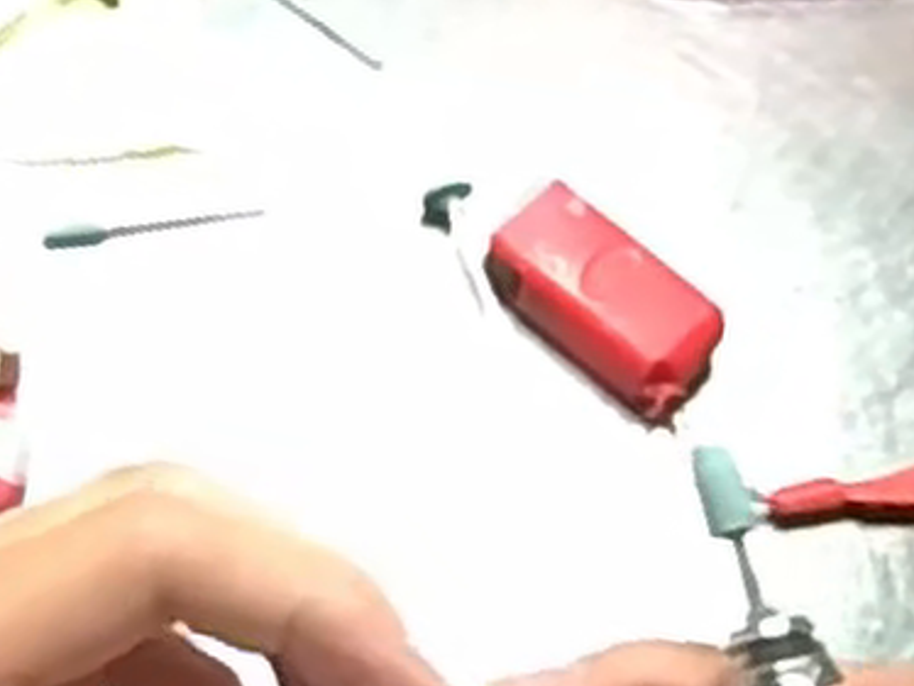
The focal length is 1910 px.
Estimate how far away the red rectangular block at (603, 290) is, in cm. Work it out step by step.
Edges: (505, 218), (702, 386)
Actual size ≈ 4.8 cm
Size in the image = sqrt((702 - 505)^2 + (386 - 218)^2) = 259 px
Distance from the camera = focal length * actual size / size in the image = 1910 * 4.8 / 259 = 35.4 cm
